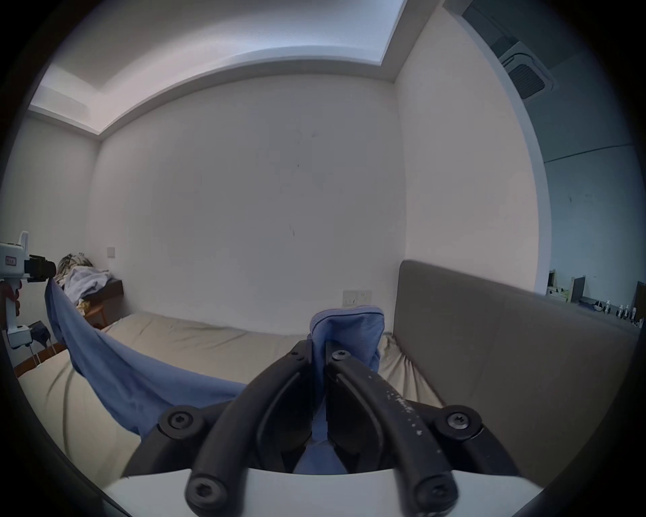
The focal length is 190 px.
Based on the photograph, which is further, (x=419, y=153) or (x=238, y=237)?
(x=238, y=237)

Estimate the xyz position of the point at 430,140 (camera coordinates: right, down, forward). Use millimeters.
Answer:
(536, -589, 735)

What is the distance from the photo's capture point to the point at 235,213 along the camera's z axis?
1.057 metres

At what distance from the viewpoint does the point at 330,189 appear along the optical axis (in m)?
1.063

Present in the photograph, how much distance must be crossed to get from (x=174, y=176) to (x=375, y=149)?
4.600 feet

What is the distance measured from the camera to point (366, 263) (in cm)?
110.9

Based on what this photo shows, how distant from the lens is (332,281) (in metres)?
1.114

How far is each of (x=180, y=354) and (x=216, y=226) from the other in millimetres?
780

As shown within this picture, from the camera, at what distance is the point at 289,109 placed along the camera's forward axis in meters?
1.002

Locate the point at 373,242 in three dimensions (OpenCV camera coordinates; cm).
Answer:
(29.5, -9.6, 109.9)

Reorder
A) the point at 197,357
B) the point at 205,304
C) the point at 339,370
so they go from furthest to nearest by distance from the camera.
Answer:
the point at 205,304 → the point at 197,357 → the point at 339,370

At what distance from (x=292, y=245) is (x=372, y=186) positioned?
590 mm

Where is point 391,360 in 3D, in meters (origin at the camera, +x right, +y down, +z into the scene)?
(0.352, 0.521, 0.853)

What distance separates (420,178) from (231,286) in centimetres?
127.5

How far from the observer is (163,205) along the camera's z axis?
102.5cm

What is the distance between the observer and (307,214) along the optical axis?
1.074 meters

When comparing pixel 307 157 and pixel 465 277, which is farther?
pixel 307 157

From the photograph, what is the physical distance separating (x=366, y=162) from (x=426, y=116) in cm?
45.8

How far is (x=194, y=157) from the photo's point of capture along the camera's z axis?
1.005 m

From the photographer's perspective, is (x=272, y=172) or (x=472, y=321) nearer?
(x=472, y=321)

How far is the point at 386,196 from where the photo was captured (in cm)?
107.4

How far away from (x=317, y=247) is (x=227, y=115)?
3.768ft

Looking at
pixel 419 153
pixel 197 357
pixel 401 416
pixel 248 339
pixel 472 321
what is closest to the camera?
pixel 401 416
